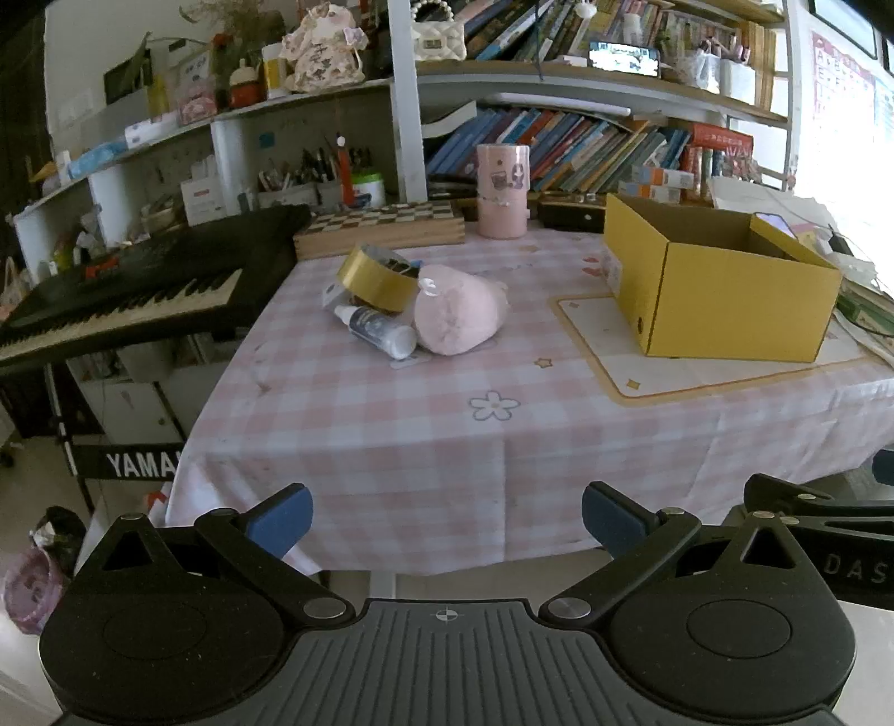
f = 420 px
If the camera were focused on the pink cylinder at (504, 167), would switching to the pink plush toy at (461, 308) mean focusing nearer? yes
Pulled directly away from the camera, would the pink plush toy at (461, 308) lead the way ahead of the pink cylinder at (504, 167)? no
